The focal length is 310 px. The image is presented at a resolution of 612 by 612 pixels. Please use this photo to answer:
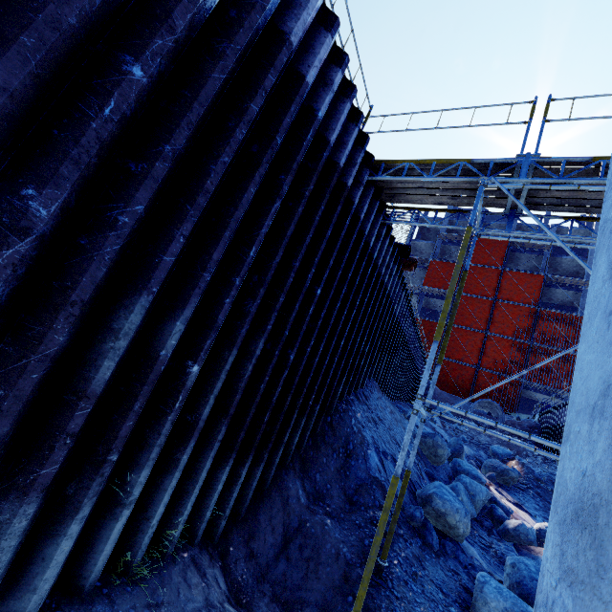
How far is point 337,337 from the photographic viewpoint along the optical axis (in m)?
7.24

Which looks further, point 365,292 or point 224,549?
point 365,292

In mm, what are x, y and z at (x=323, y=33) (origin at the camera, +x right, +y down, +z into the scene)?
(248, -3810, 4285)

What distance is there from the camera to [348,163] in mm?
5836

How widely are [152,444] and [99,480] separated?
1.78ft

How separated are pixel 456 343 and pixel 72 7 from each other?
37110 mm

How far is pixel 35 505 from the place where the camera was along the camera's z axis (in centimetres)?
246

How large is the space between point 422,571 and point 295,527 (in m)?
2.44

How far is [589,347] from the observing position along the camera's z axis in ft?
3.75

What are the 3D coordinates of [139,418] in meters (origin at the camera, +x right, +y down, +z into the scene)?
(-1.75, 1.18, 3.21)

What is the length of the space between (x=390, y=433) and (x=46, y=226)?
925 centimetres

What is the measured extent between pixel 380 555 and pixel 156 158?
22.2ft

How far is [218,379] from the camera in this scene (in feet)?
13.0

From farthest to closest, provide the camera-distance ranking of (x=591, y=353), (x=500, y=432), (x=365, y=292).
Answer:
(x=500, y=432) → (x=365, y=292) → (x=591, y=353)

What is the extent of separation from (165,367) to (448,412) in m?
23.1

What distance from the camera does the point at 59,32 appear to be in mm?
1979

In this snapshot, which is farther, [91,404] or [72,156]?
[91,404]

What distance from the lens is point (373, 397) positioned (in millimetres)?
9766

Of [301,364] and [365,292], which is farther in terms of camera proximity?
[365,292]

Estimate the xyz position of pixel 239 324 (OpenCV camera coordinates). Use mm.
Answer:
(-896, 251, 4125)

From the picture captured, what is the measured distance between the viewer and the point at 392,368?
12.9 meters

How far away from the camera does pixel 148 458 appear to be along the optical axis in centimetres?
330

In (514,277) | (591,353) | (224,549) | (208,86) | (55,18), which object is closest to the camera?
(591,353)
